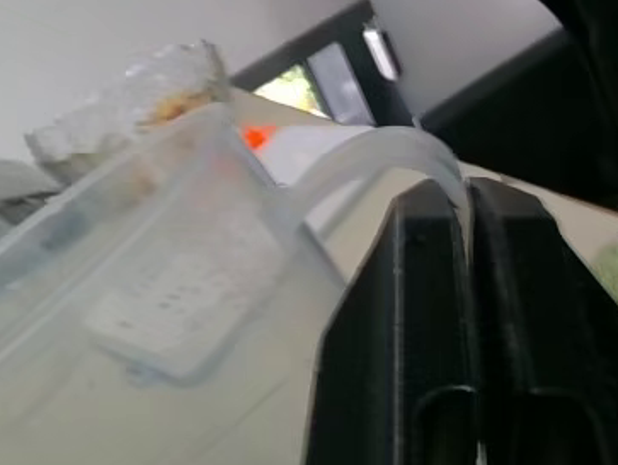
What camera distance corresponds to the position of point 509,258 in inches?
2.78

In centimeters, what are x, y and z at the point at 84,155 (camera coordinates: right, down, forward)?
(-17.2, -6.0, 53.6)

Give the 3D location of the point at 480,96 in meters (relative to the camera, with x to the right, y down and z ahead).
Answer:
(0.225, -0.178, 0.847)

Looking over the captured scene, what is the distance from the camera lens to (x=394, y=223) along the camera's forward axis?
8.0 cm

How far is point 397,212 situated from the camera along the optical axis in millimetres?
81

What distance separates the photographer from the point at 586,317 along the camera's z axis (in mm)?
65

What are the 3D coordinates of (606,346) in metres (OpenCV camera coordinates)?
(0.030, 0.011, 0.065)

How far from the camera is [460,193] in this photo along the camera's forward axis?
0.094 meters

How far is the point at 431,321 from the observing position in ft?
0.217

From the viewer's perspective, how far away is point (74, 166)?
0.534 m

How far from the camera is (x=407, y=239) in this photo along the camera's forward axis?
75 millimetres

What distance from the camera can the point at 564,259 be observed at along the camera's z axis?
7.0 cm
